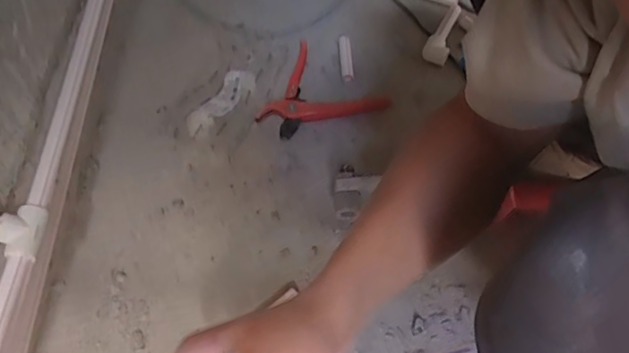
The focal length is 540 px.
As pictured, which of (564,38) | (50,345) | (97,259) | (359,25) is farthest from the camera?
(359,25)

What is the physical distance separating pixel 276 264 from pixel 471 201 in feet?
1.158

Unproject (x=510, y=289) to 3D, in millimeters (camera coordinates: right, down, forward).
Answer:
(88, 51, 241)

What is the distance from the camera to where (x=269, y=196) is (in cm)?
77.6

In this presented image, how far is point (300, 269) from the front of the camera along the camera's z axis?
0.718 meters

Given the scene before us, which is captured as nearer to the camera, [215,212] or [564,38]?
[564,38]

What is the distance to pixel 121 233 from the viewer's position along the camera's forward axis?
76.0 centimetres

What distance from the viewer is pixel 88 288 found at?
68.8 cm

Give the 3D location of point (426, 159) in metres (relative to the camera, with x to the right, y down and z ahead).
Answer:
(0.086, -0.013, 0.412)

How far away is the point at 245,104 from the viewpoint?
843 millimetres

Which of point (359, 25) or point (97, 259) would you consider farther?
point (359, 25)

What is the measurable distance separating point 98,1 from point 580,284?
0.738 metres

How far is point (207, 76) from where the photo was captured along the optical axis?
2.954 ft

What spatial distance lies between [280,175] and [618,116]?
1.761 ft

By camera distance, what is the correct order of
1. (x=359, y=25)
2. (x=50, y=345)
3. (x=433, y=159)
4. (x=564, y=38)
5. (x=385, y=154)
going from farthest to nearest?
1. (x=359, y=25)
2. (x=385, y=154)
3. (x=50, y=345)
4. (x=433, y=159)
5. (x=564, y=38)

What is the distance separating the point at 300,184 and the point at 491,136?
40.3 cm

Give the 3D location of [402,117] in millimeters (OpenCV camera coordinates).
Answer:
(142, -95, 867)

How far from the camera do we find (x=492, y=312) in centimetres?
25.3

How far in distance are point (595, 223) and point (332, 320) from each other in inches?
6.76

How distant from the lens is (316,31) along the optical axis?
3.085ft

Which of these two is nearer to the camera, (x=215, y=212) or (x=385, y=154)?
(x=215, y=212)

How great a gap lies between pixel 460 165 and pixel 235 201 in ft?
1.371

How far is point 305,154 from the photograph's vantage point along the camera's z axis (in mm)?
826
